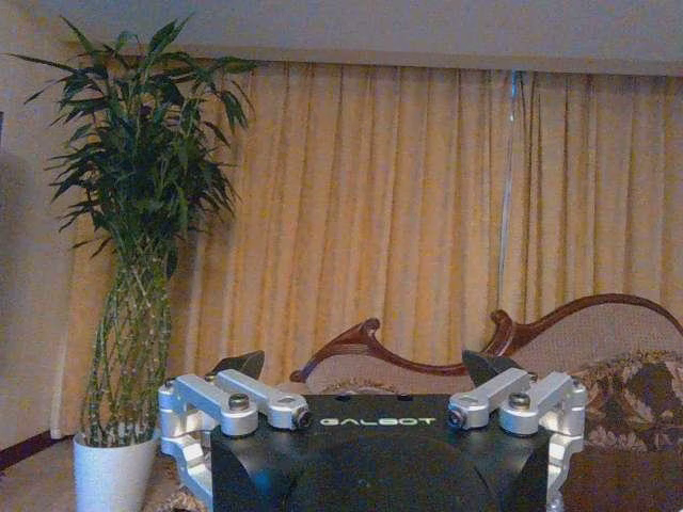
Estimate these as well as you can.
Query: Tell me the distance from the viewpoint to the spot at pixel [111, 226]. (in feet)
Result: 6 feet.
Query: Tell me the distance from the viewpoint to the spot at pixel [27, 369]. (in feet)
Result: 7 feet.
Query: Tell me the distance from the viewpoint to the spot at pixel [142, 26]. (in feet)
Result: 7 feet.
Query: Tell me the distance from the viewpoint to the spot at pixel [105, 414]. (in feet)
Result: 6 feet.
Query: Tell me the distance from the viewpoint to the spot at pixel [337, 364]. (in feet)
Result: 6 feet.
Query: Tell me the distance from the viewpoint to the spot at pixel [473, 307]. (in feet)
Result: 8 feet.
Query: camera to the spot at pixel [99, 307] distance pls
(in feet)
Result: 8 feet.
